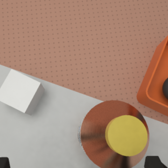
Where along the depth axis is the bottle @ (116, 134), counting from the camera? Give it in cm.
15.4 centimetres
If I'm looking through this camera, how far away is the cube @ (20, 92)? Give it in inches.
10.4 inches
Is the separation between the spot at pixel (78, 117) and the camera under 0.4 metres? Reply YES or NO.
YES
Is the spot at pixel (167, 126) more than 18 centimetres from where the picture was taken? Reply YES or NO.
YES
